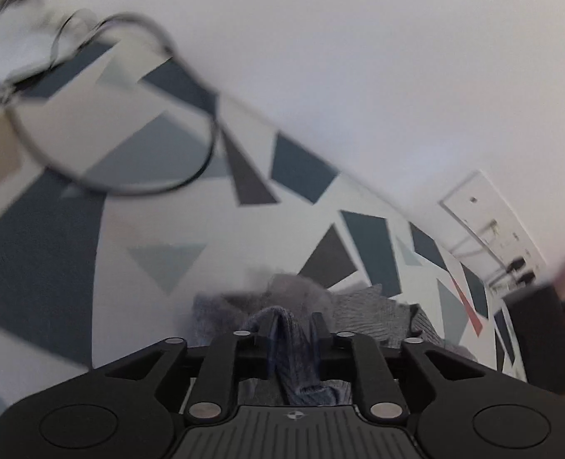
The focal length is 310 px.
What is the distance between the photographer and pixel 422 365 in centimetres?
7.6

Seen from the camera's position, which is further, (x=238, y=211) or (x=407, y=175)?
(x=407, y=175)

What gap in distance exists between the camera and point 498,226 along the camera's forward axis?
20.36 inches

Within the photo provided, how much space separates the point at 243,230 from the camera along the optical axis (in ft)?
0.909

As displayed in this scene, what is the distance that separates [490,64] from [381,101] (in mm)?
179

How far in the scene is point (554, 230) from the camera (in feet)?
1.675

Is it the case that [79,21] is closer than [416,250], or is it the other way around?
[79,21]

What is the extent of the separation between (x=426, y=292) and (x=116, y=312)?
402 mm

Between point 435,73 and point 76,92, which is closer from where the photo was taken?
point 76,92

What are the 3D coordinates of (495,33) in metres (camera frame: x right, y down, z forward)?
(0.283, -0.273, 0.285)

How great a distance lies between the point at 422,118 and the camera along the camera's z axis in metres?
0.400

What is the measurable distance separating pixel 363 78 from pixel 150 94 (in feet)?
0.880

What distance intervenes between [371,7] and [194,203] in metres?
0.315

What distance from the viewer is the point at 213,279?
22.8 centimetres

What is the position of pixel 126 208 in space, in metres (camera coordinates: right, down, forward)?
(-0.119, -0.018, 0.217)

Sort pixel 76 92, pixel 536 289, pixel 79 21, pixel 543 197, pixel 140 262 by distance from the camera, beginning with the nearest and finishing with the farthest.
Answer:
pixel 140 262
pixel 76 92
pixel 79 21
pixel 543 197
pixel 536 289

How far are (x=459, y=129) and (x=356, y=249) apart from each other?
0.256 m

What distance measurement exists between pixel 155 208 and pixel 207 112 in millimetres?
169

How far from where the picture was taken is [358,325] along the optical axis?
255 mm

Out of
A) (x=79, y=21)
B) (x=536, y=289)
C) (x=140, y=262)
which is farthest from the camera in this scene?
(x=536, y=289)

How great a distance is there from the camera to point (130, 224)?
212 millimetres

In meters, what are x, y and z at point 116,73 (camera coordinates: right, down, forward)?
(-0.189, -0.179, 0.284)

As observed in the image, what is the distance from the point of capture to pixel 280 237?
0.300m
